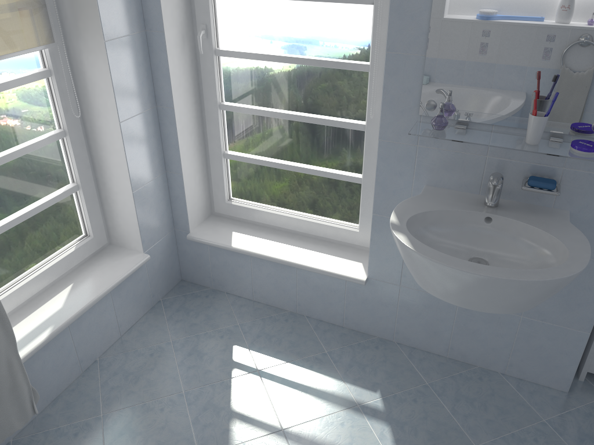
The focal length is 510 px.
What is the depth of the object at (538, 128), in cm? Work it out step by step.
Edges: (539, 111), (532, 145)
Physical size: about 11.2 cm
Apparent size = sqrt((539 - 532)^2 + (145 - 111)^2) = 35 px
Distance = focal length * physical size / apparent size = 510 * 11.2 / 35 = 163.2 cm
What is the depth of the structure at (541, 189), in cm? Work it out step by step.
Edges: (522, 181), (559, 188)
Physical size: about 13.2 cm
Apparent size = sqrt((559 - 522)^2 + (188 - 181)^2) = 38 px
Distance = focal length * physical size / apparent size = 510 * 13.2 / 38 = 177.2 cm
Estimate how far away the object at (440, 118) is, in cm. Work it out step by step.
Edges: (444, 103), (431, 125)
Physical size: about 8.8 cm
Apparent size = sqrt((444 - 431)^2 + (125 - 103)^2) = 26 px
Distance = focal length * physical size / apparent size = 510 * 8.8 / 26 = 172.6 cm
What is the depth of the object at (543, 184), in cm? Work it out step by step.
Edges: (527, 180), (556, 186)
Physical size: about 10.1 cm
Apparent size = sqrt((556 - 527)^2 + (186 - 180)^2) = 30 px
Distance = focal length * physical size / apparent size = 510 * 10.1 / 30 = 171.7 cm
